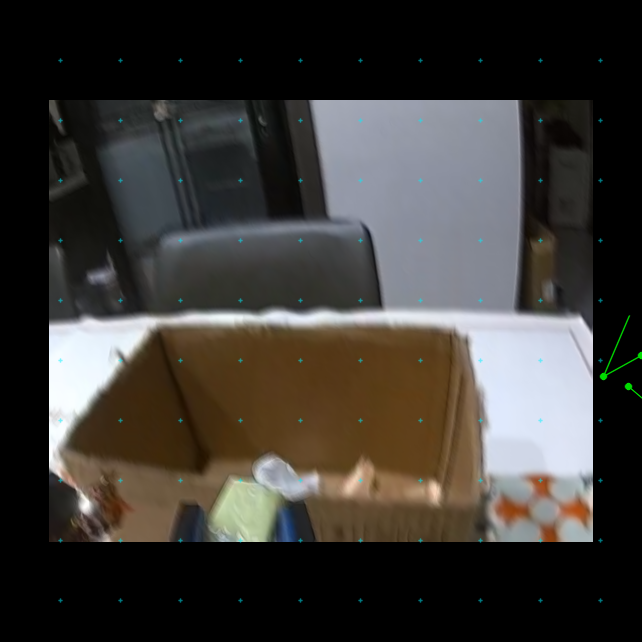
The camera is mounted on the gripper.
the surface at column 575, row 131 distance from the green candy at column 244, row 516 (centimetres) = 372.3
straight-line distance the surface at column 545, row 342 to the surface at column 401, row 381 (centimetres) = 32.7
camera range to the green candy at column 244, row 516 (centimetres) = 11.5
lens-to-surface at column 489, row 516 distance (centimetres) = 33.8
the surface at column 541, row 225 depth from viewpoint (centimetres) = 139.4
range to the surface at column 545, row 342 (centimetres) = 55.2
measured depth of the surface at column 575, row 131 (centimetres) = 288.7
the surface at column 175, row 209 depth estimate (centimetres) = 156.6
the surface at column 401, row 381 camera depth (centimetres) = 32.8
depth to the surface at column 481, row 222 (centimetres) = 131.7
